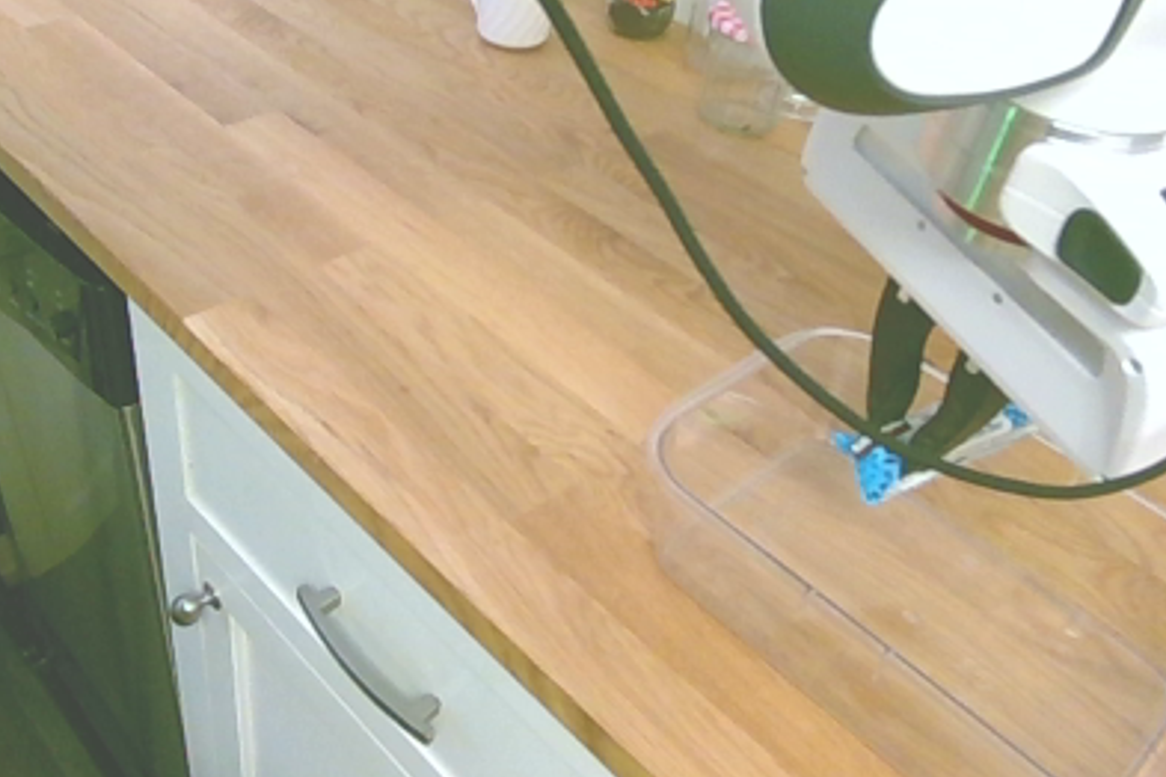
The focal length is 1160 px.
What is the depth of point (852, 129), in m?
0.492
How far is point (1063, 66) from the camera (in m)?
0.323
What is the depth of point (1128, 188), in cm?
37.2
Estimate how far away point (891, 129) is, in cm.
47.0
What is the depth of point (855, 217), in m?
0.506
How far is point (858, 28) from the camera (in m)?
0.309
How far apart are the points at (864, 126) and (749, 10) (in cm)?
16.1
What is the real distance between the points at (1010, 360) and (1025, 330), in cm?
1.6
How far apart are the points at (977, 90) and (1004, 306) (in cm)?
14.2
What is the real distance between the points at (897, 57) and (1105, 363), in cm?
16.5
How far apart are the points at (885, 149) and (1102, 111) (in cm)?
12.1
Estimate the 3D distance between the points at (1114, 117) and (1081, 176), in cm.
2.0
